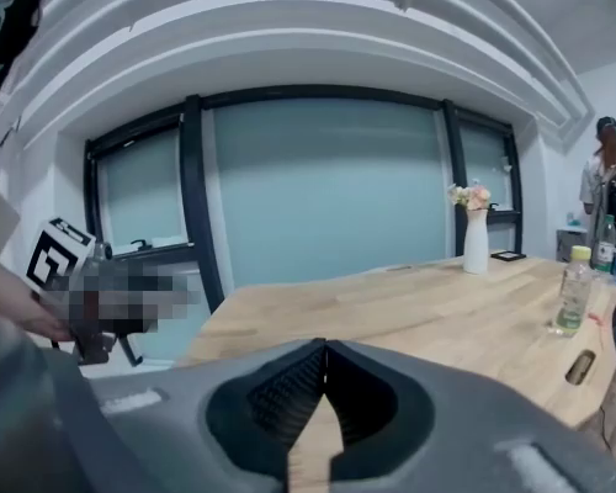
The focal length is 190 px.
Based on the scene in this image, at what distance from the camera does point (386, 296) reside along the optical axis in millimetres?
512

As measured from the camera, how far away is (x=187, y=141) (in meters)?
0.896

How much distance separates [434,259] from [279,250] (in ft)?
3.620

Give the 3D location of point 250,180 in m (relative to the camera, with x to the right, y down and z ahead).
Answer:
(-0.337, -0.386, 1.052)

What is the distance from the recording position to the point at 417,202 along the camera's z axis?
1142mm

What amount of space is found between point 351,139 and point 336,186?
0.319 meters

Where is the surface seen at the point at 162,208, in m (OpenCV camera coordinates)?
(-0.933, -0.243, 1.028)

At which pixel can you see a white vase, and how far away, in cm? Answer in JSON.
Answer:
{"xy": [474, 243], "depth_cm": 54.6}

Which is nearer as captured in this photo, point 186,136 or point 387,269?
point 387,269

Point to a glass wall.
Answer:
(332, 190)

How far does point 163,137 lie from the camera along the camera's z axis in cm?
95.0

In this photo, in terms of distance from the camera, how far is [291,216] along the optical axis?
1.097 meters

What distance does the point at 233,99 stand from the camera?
3.028 ft

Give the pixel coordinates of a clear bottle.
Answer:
[571,290]

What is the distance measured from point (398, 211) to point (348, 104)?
2.534 feet

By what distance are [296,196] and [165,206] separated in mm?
835

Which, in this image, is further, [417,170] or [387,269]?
[417,170]

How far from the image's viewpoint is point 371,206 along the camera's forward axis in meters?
1.123

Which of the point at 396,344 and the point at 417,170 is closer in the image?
the point at 396,344

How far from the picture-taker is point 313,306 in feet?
1.675
